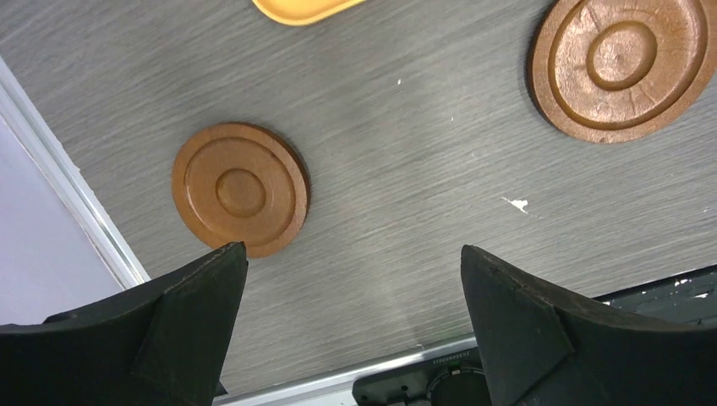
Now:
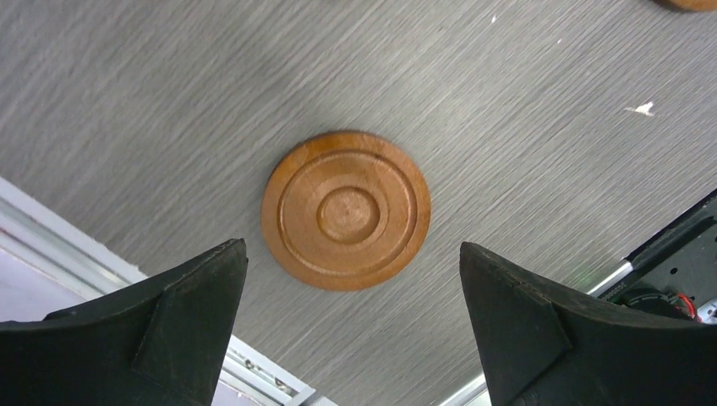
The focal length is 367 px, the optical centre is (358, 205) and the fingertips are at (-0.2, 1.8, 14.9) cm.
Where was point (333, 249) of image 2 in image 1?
[222, 215]
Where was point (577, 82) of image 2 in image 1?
[462, 159]
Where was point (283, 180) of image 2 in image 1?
[197, 145]
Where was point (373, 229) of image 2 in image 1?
[256, 212]
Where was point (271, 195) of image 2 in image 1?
[185, 153]
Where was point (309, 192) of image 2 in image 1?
[215, 162]
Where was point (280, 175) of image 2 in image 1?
[195, 141]
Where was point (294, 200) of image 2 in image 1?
[202, 164]
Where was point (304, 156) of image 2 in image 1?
[217, 133]
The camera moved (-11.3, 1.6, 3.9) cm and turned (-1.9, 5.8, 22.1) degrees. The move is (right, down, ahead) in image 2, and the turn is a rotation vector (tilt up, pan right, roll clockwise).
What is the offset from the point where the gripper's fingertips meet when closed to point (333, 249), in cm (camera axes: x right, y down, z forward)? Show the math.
In image 1: (222, 215)
Lens distortion: small
Corrected for the turn = (222, 215) rotated by (1.9, -5.8, -22.1) degrees = (192, 263)
Shift in x = 192 − 333 = -141 px
Pixels from centre = 192 − 358 = -166 px
Depth = (focal length × move right − pixels from centre × move ahead) / shift = (367 × (-11.3) − (-166) × 3.9) / (-141) = (-4147.1 − (-647.4)) / (-141) = -3499.7 / (-141) = 24.8 cm
Right of the camera = (x − centre x) × depth / focal length = (333 − 358) × 24.8 / 367 = -1.7 cm
Down from the camera = (y − centre y) × depth / focal length = (249 − 205) × 24.8 / 367 = 3.0 cm
Offset = (right, down, depth) − fingertips = (-1.7, 3.0, 24.8) − (-0.2, 1.8, 14.9) = (-1.5, 1.2, 9.9) cm
Between the fingers? no
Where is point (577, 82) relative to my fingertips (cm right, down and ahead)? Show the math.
In image 1: (462, 159)
Lens distortion: small
Corrected for the turn = (462, 159) rotated by (1.9, -5.8, -22.1) degrees = (398, 120)
Shift in x = 398 − 577 = -179 px
Pixels from centre = 398 − 358 = 40 px
Depth = (focal length × move right − pixels from centre × move ahead) / shift = (367 × (-11.3) − 40 × 3.9) / (-179) = (-4147.1 − 156) / (-179) = -4303.1 / (-179) = 24.0 cm
Right of the camera ≈ 14.5 cm
Down from the camera ≈ -8.2 cm
Offset = (right, down, depth) − fingertips = (14.5, -8.2, 24.0) − (-0.2, 1.8, 14.9) = (14.7, -10.0, 9.1) cm
Between the fingers? no
